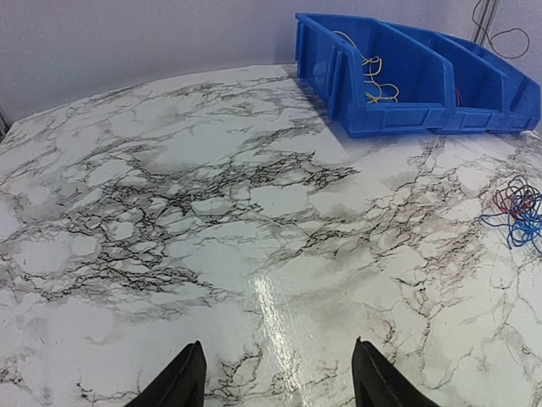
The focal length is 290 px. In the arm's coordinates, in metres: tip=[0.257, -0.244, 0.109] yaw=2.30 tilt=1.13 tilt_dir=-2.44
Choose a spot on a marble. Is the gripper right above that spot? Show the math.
Marble: pixel (179, 211)
Spot straight below the gripper: (270, 383)
Error right in the picture ≈ -0.088 m
Error up in the picture ≈ 0.149 m
Picture right, in the arm's axes = (cos(yaw), sin(yaw)) = (cos(2.30), sin(2.30)) = (-0.666, 0.746)
Picture up, in the arm's axes = (-sin(yaw), cos(yaw)) = (-0.746, -0.666)
Move = error right · picture right + error up · picture up = -0.088 · (-0.666, 0.746) + 0.149 · (-0.746, -0.666) = (-0.053, -0.165) m
Goal = tip + move = (0.257, -0.244) + (-0.053, -0.165) = (0.204, -0.409) m
Length of the move = √((-0.053)² + (-0.165)²) = 0.173 m
Lined up (within 0.02 m)? 0.173 ≥ 0.02, so no
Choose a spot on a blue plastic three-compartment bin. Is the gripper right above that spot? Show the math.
Blue plastic three-compartment bin: pixel (434, 67)
Spot straight below the gripper: (270, 383)
Error right in the picture ≈ 0.214 m
Error up in the picture ≈ 0.331 m
Picture right, in the arm's axes = (cos(yaw), sin(yaw)) = (cos(2.30), sin(2.30)) = (-0.666, 0.746)
Picture up, in the arm's axes = (-sin(yaw), cos(yaw)) = (-0.746, -0.666)
Move = error right · picture right + error up · picture up = 0.214 · (-0.666, 0.746) + 0.331 · (-0.746, -0.666) = (-0.389, -0.061) m
Goal = tip + move = (0.257, -0.244) + (-0.389, -0.061) = (-0.132, -0.305) m
Length of the move = √((-0.389)² + (-0.061)²) = 0.394 m
Lined up (within 0.02 m)? 0.394 ≥ 0.02, so no
